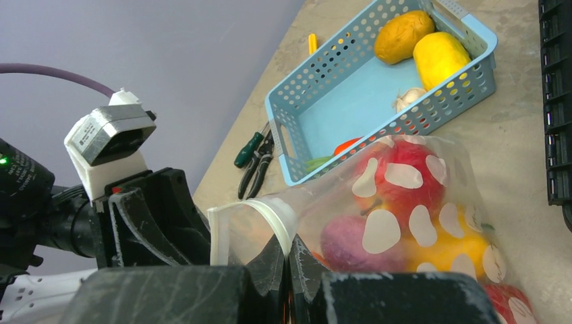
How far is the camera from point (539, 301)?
267mm

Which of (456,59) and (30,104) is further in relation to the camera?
(30,104)

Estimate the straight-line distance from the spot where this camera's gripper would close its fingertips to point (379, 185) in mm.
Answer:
76

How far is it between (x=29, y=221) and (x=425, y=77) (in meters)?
0.442

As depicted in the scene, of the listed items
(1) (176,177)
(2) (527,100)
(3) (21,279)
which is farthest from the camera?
(3) (21,279)

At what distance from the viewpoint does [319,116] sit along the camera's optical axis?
1.773 ft

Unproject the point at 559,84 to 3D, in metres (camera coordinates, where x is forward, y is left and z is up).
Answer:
(0.223, -0.207, 0.062)

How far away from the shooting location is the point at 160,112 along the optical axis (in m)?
0.651

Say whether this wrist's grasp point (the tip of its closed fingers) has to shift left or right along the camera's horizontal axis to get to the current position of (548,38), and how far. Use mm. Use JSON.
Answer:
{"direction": "right", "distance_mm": 219}

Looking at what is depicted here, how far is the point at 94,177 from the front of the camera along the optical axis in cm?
21.4

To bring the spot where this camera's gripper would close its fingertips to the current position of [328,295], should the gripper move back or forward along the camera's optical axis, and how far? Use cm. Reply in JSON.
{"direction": "back", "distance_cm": 11.3}

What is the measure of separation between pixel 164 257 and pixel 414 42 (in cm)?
42.0

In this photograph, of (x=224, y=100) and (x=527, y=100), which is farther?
(x=224, y=100)

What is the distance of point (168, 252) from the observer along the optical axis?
0.723 ft

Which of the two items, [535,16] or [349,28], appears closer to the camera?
[535,16]

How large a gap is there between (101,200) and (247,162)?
41.6cm

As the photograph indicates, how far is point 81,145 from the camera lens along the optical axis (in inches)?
8.19

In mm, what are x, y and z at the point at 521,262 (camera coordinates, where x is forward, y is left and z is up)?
(285, -227, -96)

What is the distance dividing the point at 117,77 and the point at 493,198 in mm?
664

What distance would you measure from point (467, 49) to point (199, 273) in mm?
433

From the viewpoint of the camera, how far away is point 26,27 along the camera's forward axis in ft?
1.582

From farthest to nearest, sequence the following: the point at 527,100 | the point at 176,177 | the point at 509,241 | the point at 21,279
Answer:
the point at 21,279 > the point at 527,100 > the point at 509,241 > the point at 176,177

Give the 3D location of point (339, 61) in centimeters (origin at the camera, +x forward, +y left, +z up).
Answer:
(50.2, -8.3, 18.0)

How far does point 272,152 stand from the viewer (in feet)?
1.951

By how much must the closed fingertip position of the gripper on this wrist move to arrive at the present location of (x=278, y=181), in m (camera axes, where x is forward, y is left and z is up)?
(0.410, 0.022, 0.006)

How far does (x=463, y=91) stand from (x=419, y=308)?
0.375m

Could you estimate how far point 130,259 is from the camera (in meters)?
0.216
